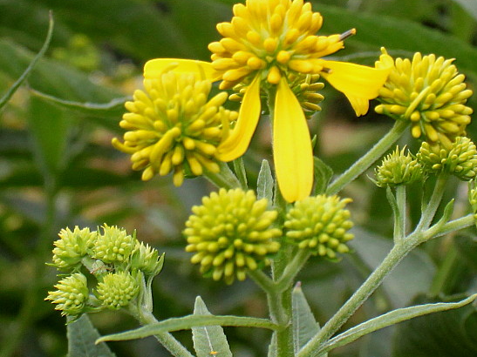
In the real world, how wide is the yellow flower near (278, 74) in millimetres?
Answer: 23
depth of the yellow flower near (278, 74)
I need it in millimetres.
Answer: 131
